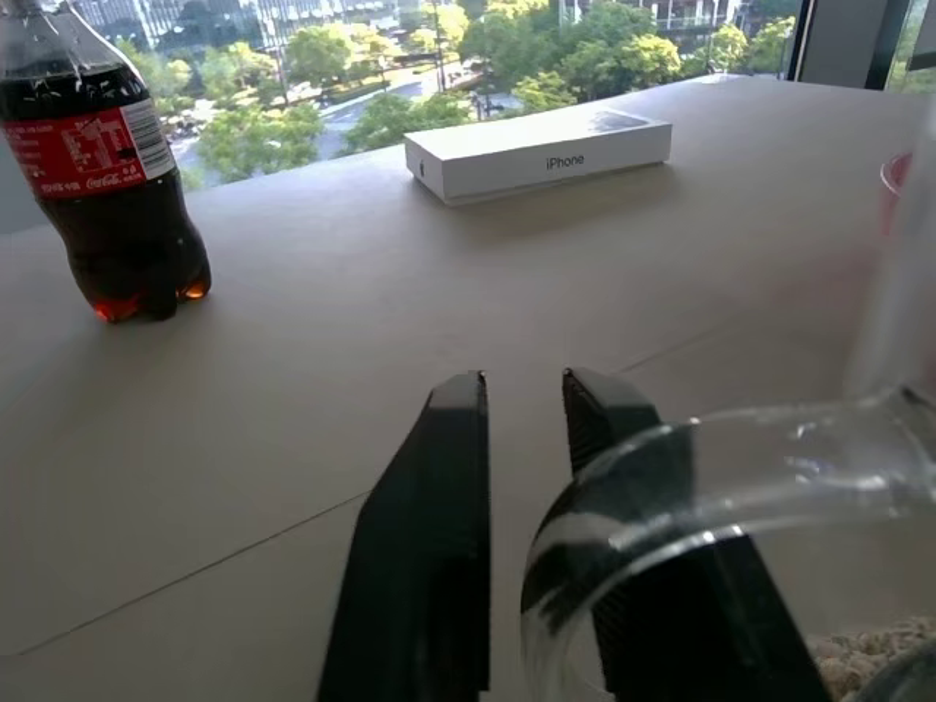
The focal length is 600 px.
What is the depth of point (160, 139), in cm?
25.3
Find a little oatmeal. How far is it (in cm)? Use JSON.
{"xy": [878, 660], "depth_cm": 12.1}
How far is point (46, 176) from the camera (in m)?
0.23
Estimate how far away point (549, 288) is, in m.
0.28
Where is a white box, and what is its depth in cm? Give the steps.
Position in the image: (537, 146)
Opposite edges: (411, 172), (672, 127)
Size in the image = √((672 − 411)² + (172 − 127)²) = 265 px
True size ≈ 19.0 cm
Depth = focal length × true size ÷ size in the image = 600 × 19.0 ÷ 265 = 43.0 cm
